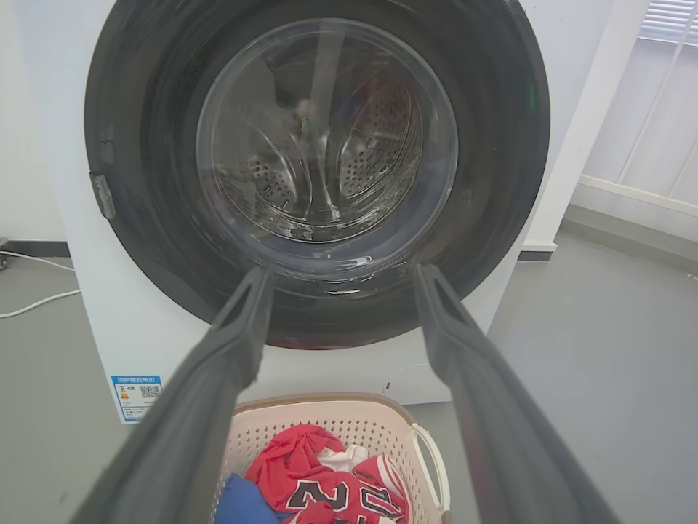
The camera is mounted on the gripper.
The distance between the camera and the door at pixel <326, 132> comes out to 0.440m.
By my estimate, pixel <390, 395> is 0.663m from the camera.
Between pixel <574, 230> and pixel <121, 257>, the one more in the foreground is pixel <121, 257>.
Relative to the camera, pixel <344, 206> is deeper than pixel <48, 94> by 0.165m.
The camera is separated from pixel <636, 92> by 1.428m.
